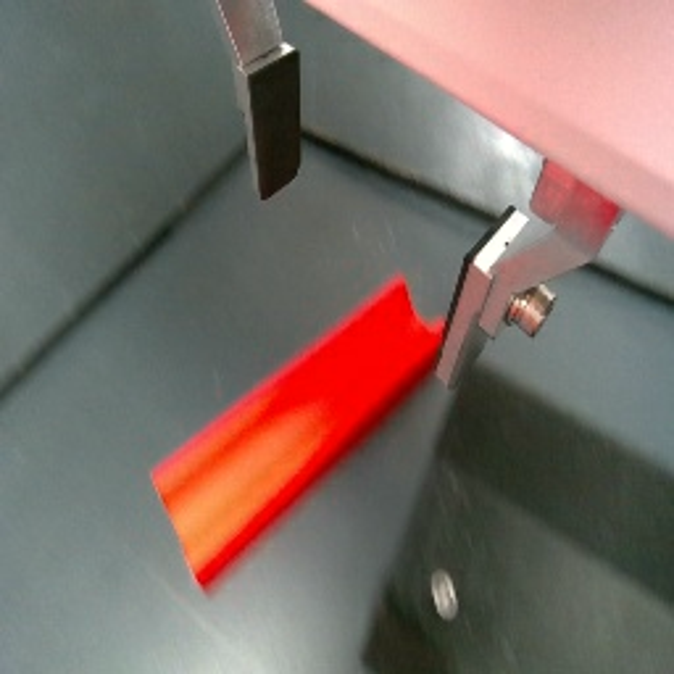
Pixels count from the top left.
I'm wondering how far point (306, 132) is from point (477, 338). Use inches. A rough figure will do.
10 in.
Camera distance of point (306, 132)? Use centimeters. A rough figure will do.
34 cm.
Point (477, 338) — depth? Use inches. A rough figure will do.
5 in.
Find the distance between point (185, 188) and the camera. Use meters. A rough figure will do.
0.29 m.
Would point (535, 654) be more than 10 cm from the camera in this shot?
Yes.
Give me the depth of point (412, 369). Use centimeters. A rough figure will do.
21 cm.
